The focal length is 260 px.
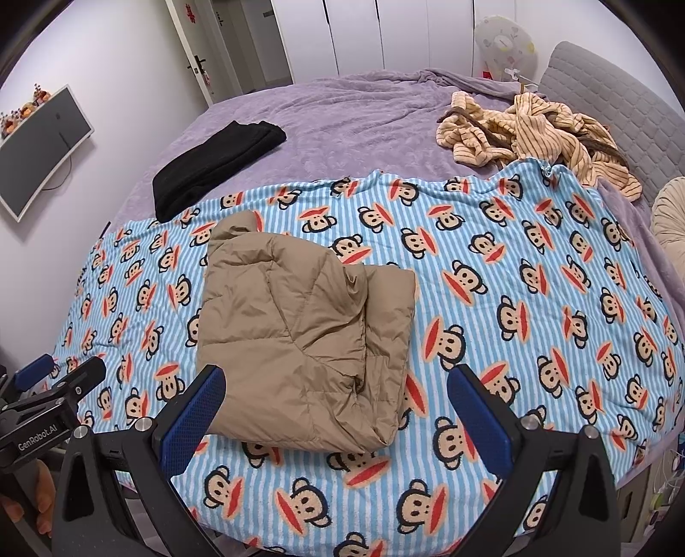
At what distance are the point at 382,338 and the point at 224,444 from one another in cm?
29.2

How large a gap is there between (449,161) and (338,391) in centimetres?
65.3

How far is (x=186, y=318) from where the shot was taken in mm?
456

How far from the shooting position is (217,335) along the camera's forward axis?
0.320 m

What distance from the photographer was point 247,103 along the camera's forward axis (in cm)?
106.6

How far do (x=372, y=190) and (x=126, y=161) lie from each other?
1.765 meters

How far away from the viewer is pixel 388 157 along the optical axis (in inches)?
25.84

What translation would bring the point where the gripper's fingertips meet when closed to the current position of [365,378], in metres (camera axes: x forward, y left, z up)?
(0.173, -0.035, -0.066)

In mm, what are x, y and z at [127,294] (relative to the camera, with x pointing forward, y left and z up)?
(517, 527, -4)

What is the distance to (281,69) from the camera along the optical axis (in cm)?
299.0

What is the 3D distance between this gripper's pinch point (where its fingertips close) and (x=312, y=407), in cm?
16.7

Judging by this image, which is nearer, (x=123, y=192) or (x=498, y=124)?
(x=498, y=124)

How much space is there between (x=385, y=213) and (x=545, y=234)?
367mm

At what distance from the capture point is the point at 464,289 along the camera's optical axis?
42.3cm

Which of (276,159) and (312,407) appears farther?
(276,159)

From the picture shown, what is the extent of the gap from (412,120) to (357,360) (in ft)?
2.873

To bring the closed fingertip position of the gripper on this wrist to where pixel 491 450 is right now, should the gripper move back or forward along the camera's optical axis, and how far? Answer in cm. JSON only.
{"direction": "back", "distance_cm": 6.4}

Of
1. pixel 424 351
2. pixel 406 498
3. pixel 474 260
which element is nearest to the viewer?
pixel 406 498

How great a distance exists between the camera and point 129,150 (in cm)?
119.7

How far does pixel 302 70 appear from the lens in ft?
5.132

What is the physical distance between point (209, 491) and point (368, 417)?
11.02 inches

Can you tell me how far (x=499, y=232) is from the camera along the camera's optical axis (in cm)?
46.4

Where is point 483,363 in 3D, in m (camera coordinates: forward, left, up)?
(0.352, -0.230, -0.109)

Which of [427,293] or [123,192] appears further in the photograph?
[123,192]

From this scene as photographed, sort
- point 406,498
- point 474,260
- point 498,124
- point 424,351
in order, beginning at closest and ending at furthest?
point 406,498 → point 424,351 → point 474,260 → point 498,124

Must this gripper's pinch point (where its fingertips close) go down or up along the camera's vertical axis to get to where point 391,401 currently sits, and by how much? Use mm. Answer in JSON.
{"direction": "down", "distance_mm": 82}

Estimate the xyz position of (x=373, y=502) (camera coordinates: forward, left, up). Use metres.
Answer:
(0.262, -0.049, -0.274)
